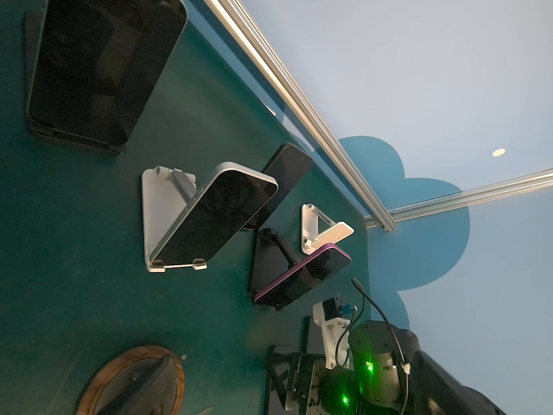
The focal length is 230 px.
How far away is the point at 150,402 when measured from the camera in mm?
72

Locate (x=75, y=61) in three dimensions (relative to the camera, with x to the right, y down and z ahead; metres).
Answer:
(-0.142, -0.097, 0.189)

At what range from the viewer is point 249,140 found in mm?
444

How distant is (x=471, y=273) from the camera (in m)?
0.612

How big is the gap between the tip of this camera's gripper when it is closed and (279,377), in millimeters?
279

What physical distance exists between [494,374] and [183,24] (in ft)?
2.797

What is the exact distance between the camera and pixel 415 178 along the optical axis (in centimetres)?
66.6

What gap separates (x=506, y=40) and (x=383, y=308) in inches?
25.91

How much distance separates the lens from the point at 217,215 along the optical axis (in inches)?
8.95

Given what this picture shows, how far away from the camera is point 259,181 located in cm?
21.1

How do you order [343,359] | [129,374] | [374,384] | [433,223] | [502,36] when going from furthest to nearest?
[433,223], [502,36], [343,359], [129,374], [374,384]

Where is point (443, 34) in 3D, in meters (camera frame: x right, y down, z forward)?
(0.273, -0.261, 0.380)

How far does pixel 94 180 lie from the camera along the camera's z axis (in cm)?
25.1

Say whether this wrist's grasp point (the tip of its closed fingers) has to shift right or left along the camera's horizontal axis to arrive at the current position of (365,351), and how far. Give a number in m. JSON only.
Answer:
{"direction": "right", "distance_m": 0.085}

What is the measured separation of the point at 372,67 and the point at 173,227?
432mm

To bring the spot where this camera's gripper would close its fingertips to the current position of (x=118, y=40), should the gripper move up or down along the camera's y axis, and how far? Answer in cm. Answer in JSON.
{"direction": "up", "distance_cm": 16.9}

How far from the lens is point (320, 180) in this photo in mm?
628

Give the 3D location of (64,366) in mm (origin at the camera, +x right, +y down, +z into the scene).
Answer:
(-175, 123, 197)

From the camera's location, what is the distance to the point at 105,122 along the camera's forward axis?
0.234m

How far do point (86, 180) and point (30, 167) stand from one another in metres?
0.036

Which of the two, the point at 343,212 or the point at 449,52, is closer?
the point at 449,52

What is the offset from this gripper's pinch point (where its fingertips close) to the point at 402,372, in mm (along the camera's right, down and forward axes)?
(112, 85, 107)

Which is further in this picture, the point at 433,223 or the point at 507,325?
the point at 433,223

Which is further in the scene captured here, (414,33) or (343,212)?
(343,212)

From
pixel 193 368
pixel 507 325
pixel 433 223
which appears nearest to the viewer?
pixel 193 368

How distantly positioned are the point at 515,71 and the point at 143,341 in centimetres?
69.1

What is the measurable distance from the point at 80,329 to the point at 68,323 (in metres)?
0.010
